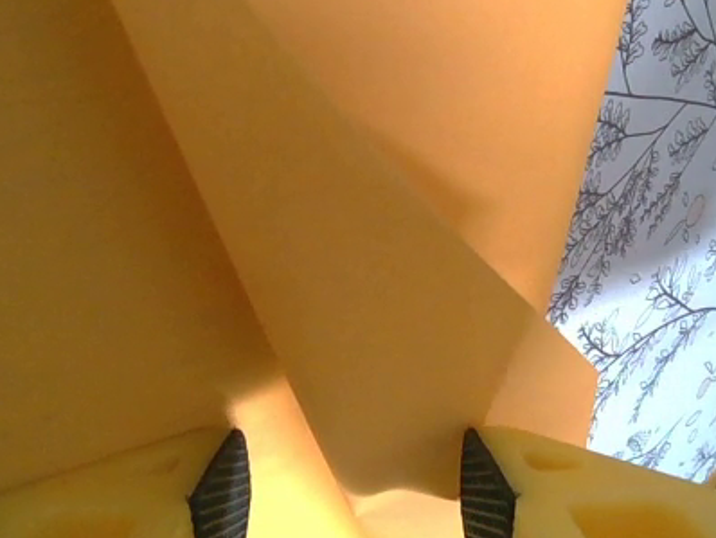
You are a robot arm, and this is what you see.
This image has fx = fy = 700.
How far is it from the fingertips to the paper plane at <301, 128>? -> 46 millimetres.
